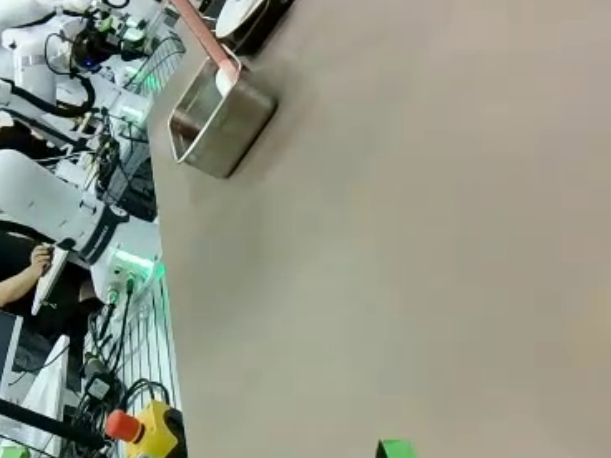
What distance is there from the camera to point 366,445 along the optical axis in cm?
30.3

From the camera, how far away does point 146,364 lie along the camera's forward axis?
1003mm

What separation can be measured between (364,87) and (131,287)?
31.20 inches

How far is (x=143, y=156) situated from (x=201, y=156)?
1.70 meters

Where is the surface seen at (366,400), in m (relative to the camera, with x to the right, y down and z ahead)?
(0.035, 0.093, 0.320)

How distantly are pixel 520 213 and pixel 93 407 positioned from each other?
98.0cm

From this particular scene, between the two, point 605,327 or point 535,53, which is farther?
point 535,53

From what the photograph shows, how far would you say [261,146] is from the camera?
0.62 meters

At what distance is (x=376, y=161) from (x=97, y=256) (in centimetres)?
82.6

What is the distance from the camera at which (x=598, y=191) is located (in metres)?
0.26

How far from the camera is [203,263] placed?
602mm

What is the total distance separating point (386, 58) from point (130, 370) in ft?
2.57

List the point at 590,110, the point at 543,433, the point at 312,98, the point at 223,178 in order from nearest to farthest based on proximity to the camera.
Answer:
1. the point at 543,433
2. the point at 590,110
3. the point at 312,98
4. the point at 223,178

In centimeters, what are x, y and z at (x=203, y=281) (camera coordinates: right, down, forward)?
(-9.9, 5.1, 58.0)

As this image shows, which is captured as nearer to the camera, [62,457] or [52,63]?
[62,457]

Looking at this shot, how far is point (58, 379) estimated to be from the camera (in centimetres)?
126.2

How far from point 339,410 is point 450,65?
247mm

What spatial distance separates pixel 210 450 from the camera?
41.9 cm

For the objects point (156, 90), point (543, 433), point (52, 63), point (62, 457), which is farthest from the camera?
point (156, 90)

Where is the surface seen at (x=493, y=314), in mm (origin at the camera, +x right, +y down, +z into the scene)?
(92, 39, 280)

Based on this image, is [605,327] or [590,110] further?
[590,110]

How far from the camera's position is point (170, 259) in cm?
68.8

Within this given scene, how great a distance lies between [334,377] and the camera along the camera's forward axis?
1.158ft
